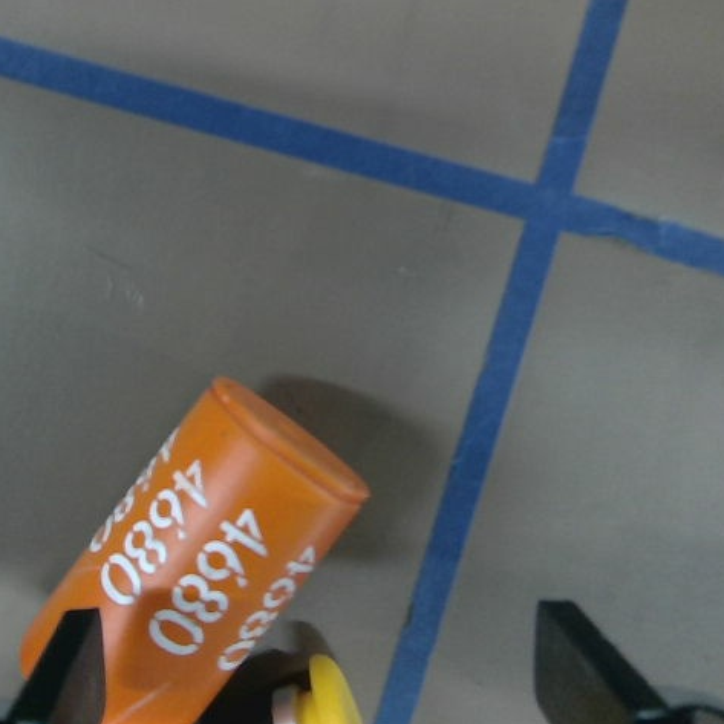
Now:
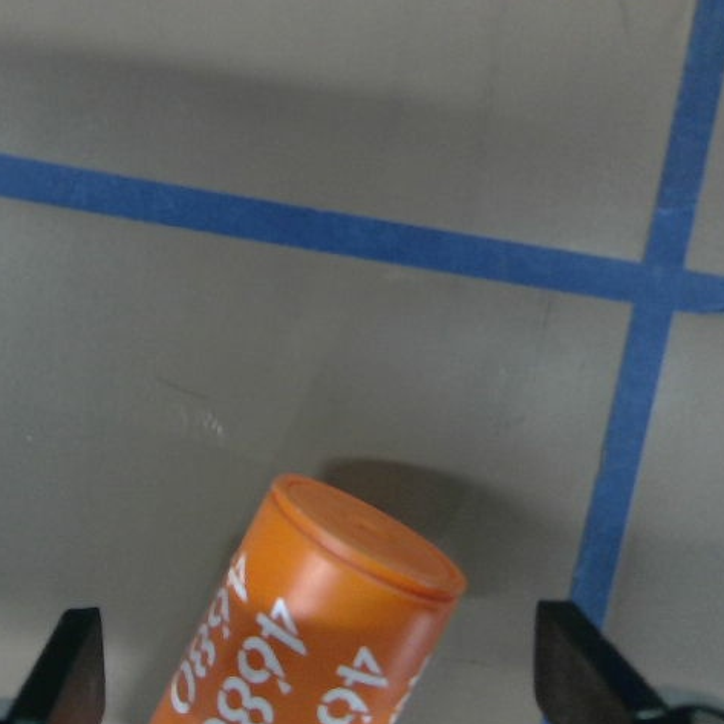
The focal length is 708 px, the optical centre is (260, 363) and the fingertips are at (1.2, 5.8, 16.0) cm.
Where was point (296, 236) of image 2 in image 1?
[225, 128]
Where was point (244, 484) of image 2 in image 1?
[160, 360]
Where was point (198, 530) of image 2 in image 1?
[119, 403]
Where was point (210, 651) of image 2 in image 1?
[130, 502]
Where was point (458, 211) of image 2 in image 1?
[375, 121]
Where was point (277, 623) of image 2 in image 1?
[189, 480]
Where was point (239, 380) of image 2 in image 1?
[163, 256]
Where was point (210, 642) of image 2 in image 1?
[132, 495]
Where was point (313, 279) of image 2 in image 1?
[238, 170]
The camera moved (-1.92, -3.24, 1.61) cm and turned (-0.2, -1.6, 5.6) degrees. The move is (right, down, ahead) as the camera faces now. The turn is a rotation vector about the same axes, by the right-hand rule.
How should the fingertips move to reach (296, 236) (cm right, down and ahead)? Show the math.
In image 1: (225, 128)
Lens distortion: small
Corrected for the turn = (225, 128) rotated by (0.2, 1.6, -5.6) degrees = (222, 129)
Shift in y = 129 − 236 = -107 px
Pixels from centre = 129 − 363 = -234 px
Depth = (focal length × move down − pixels from centre × move ahead) ÷ shift = (708 × (-3.24) − (-234) × 1.61) ÷ (-107) = (-2293.92 − (-376.74)) ÷ (-107) = -1917.18 ÷ (-107) = 17.9 cm
Right of the camera = (x − centre x) × depth ÷ focal length = (296 − 260) × 17.9 ÷ 708 = 0.9 cm
Down from the camera = (y − centre y) × depth ÷ focal length = (236 − 363) × 17.9 ÷ 708 = -3.2 cm
From the fingertips = (right, down, depth) − fingertips = (0.9, -3.2, 17.9) − (1.2, 5.8, 16.0) = (-0.3, -9.0, 1.9) cm
Between the fingers? no
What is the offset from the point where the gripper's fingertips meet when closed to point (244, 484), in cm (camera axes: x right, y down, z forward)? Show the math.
In image 1: (160, 360)
Lens distortion: small
Corrected for the turn = (160, 360) rotated by (0.2, 1.6, -5.6) degrees = (180, 366)
Shift in y = 366 − 484 = -118 px
Pixels from centre = 366 − 363 = 3 px
Depth = (focal length × move down − pixels from centre × move ahead) ÷ shift = (708 × (-3.24) − 3 × 1.61) ÷ (-118) = (-2293.92 − 4.83) ÷ (-118) = -2298.75 ÷ (-118) = 19.5 cm
Right of the camera = (x − centre x) × depth ÷ focal length = (244 − 260) × 19.5 ÷ 708 = -0.4 cm
Down from the camera = (y − centre y) × depth ÷ focal length = (484 − 363) × 19.5 ÷ 708 = 3.3 cm
From the fingertips = (right, down, depth) − fingertips = (-0.4, 3.3, 19.5) − (1.2, 5.8, 16.0) = (-1.6, -2.5, 3.5) cm
Between the fingers? no
